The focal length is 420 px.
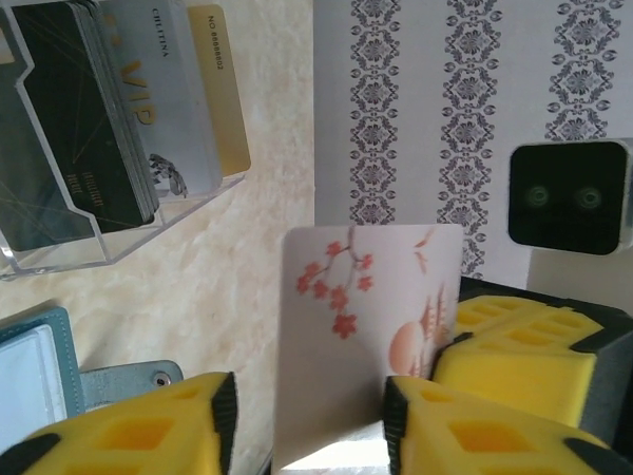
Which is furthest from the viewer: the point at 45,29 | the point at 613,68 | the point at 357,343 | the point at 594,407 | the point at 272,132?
the point at 613,68

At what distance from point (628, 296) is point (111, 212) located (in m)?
0.20

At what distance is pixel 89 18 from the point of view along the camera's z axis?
5.68 inches

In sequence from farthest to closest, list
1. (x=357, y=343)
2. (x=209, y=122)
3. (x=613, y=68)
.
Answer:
1. (x=613, y=68)
2. (x=209, y=122)
3. (x=357, y=343)

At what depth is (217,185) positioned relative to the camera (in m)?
0.21

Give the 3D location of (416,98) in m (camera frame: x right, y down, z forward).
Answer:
(0.142, -0.198, 0.596)

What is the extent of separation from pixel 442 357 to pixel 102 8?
17.7 cm

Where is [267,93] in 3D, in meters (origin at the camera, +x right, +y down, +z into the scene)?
(-0.050, -0.147, 0.425)

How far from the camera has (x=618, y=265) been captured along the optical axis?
156 mm

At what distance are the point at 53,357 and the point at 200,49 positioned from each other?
0.17 m

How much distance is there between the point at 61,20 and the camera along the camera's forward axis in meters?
0.14

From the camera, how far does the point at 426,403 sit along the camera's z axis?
7.5 centimetres

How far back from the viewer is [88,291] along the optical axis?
218mm

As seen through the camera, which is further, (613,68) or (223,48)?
(613,68)

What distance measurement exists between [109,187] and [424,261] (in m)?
0.13

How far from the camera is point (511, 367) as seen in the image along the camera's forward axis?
101 millimetres

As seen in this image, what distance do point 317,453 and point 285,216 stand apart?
0.41 m

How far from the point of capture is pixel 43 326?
0.614ft

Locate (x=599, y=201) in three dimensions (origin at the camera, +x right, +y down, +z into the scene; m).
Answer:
(0.102, -0.013, 0.150)

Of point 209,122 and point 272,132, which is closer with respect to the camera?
point 209,122

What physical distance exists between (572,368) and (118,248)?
8.86 inches

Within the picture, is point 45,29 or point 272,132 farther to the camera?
point 272,132

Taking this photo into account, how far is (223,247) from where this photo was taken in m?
0.35
